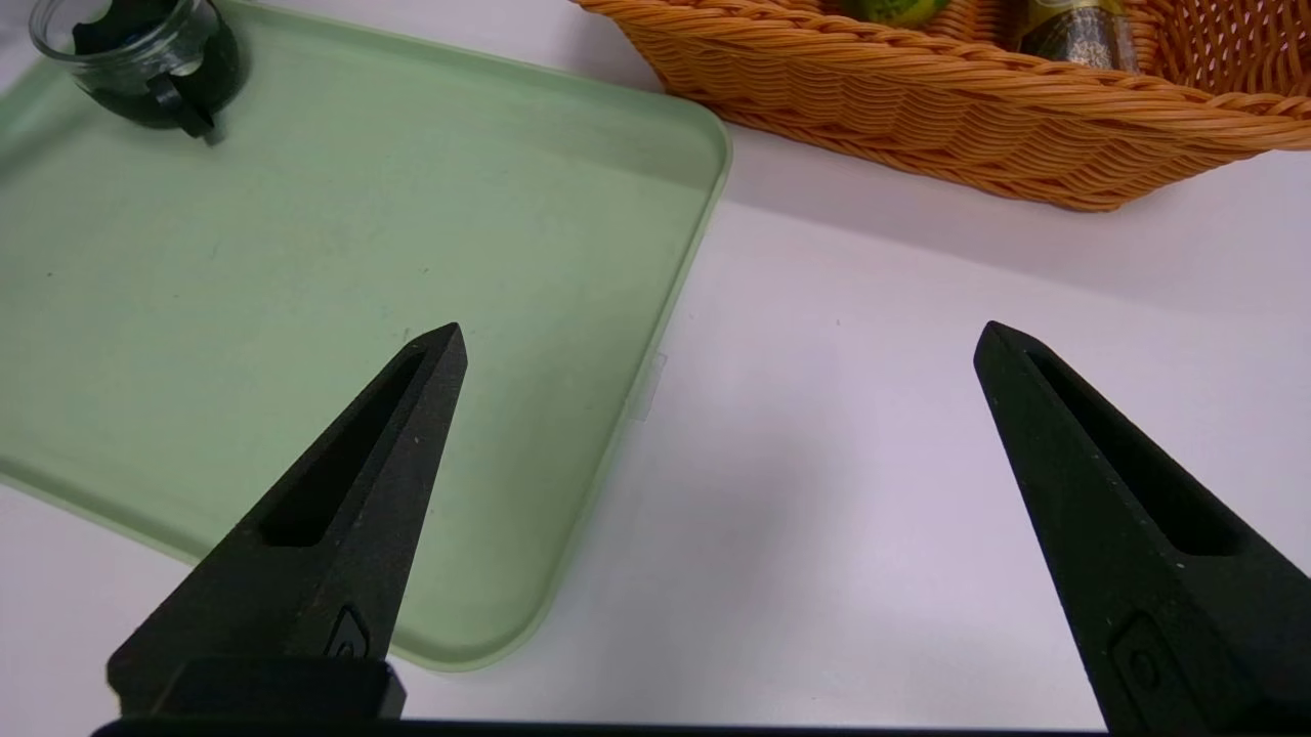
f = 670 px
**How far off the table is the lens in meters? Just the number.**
0.253

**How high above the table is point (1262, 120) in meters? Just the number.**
0.087

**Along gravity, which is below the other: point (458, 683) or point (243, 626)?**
point (458, 683)

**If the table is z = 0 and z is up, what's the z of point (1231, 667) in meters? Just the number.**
0.183

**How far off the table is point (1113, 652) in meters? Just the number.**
0.165

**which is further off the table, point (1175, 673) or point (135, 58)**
point (1175, 673)

